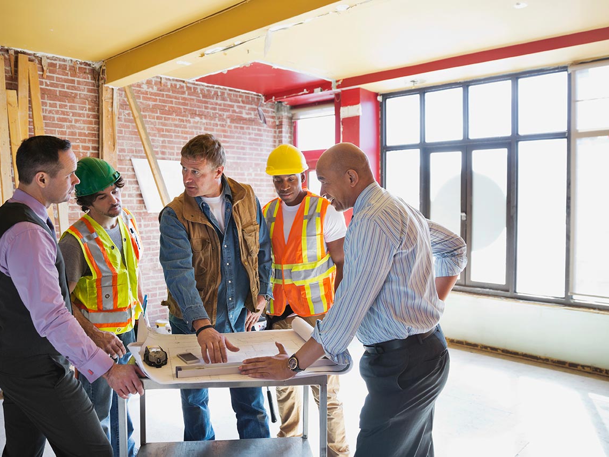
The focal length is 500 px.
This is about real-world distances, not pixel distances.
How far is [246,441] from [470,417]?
90.4 inches

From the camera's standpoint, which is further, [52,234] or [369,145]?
[369,145]

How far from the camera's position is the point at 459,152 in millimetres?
6298

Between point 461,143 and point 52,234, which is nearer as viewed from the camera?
point 52,234

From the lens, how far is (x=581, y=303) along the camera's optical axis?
17.7 ft

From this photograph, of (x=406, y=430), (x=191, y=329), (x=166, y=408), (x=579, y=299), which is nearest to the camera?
(x=406, y=430)

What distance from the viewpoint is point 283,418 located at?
298cm

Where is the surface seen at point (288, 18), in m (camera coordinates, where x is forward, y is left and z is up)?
(3.65, 0.11, 1.53)

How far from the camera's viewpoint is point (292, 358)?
5.71 feet

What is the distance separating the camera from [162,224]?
2.30 m

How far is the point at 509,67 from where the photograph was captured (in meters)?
5.60

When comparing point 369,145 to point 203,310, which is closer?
point 203,310

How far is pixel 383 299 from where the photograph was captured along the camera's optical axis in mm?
1769

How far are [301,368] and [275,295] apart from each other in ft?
4.31

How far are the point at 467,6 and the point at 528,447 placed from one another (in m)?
3.34

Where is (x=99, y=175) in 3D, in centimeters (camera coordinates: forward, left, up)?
(246, 103, 27)

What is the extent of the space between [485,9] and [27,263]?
399 cm

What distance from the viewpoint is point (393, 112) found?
269 inches

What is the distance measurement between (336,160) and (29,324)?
4.14 ft

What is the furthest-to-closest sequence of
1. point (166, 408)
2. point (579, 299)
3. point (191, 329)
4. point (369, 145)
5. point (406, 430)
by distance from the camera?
point (369, 145) > point (579, 299) > point (166, 408) > point (191, 329) > point (406, 430)

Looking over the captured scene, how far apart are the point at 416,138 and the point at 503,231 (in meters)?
1.62

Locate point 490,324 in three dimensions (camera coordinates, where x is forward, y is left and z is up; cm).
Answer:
(581, -212, -109)

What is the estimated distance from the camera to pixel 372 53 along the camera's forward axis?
17.5 feet
